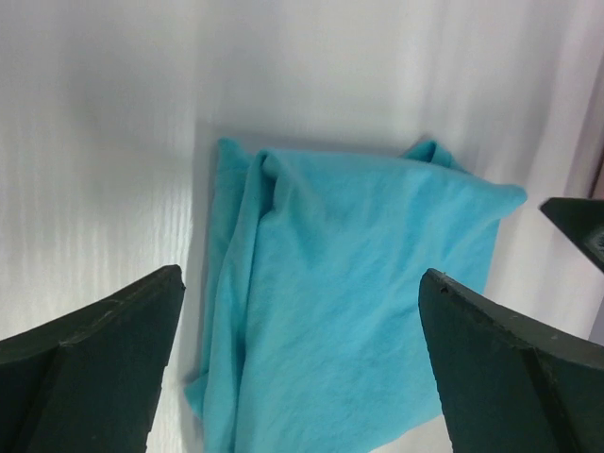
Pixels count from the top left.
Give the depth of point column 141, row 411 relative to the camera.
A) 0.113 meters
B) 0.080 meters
A)
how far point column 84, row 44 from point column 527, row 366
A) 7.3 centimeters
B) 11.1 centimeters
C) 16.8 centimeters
C)
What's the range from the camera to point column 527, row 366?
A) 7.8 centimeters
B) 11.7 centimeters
A)
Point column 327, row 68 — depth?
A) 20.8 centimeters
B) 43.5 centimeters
A)
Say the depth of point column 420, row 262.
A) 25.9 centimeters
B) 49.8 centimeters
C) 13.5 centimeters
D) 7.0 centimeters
A)
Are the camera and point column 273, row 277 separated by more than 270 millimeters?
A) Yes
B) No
B)
